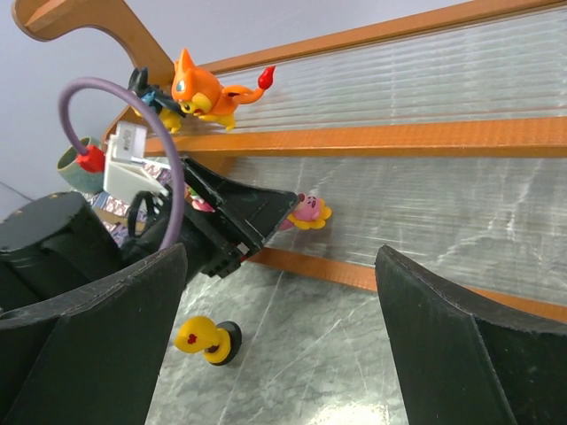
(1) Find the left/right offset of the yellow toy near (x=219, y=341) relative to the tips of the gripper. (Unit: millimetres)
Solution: left 66 millimetres
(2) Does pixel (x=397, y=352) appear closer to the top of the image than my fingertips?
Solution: no
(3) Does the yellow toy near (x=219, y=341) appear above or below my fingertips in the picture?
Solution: below
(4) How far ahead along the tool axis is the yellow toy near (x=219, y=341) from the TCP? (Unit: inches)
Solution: 1.6 inches
